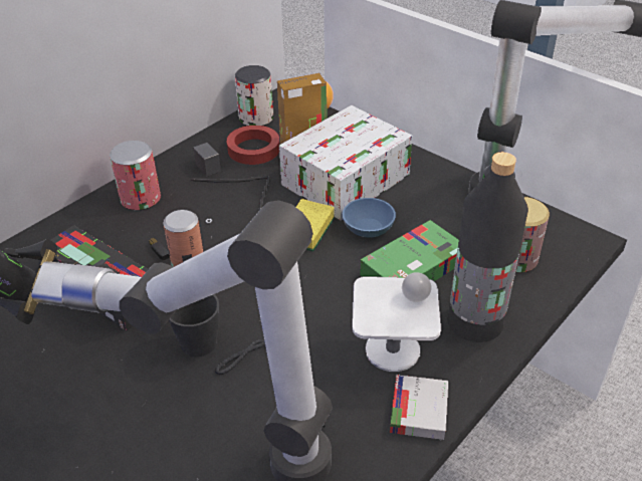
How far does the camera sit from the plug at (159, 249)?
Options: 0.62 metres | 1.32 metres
1.32 metres
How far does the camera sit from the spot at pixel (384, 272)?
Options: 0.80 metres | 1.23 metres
1.23 metres
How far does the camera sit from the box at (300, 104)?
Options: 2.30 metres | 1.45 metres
1.45 metres
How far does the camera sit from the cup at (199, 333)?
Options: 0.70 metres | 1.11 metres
1.11 metres
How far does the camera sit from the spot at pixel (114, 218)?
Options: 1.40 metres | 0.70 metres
1.40 metres
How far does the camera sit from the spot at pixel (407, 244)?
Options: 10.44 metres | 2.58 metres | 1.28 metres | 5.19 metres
1.28 metres
